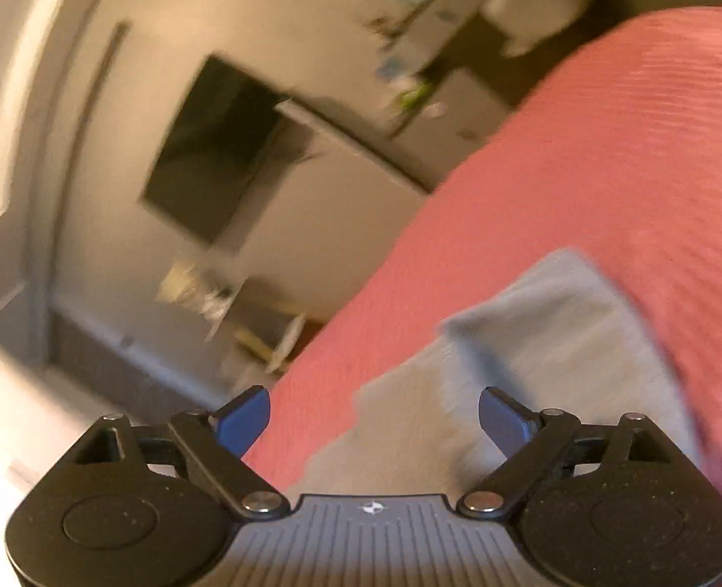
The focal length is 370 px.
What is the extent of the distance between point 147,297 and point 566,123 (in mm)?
2766

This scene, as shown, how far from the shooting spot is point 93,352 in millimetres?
2813

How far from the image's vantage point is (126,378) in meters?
2.91

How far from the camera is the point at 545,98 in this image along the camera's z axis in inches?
18.72

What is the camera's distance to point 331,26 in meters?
1.53

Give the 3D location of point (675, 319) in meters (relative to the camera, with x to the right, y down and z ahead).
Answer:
(0.179, 0.013, 0.160)

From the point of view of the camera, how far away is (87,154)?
1.91 metres

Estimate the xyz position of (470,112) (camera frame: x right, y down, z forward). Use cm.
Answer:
(43.7, -73.6, 136.3)

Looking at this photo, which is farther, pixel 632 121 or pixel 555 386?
pixel 632 121

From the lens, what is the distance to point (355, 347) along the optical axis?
1.927ft

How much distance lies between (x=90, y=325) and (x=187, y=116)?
2.05m

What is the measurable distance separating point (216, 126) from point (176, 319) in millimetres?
1430

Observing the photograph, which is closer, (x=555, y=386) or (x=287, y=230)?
(x=555, y=386)

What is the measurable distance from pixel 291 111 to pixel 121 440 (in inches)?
69.26

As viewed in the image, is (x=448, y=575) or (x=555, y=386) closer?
(x=448, y=575)

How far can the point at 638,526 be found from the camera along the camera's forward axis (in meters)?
0.04

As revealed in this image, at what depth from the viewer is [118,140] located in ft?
6.11

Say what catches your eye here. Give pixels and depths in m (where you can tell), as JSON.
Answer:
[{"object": "bedspread", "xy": [644, 153], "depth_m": 0.236}, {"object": "dark wall screen", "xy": [216, 148], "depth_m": 1.881}, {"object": "pants", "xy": [534, 325]}]
